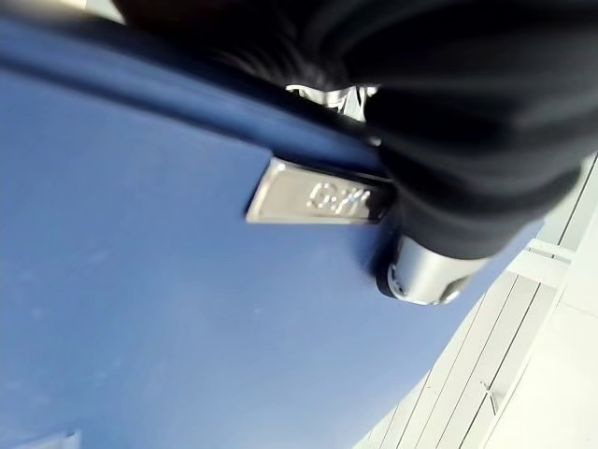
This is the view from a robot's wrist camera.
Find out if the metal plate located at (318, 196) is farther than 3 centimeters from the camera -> Yes.
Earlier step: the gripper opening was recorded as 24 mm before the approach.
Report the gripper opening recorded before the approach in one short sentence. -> The gripper opening was recorded as 24 mm.
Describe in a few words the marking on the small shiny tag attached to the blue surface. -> Raised, blurry lettering
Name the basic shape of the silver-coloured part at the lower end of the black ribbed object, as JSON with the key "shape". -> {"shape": "cylindrical"}
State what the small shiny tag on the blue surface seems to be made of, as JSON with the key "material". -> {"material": "metal"}
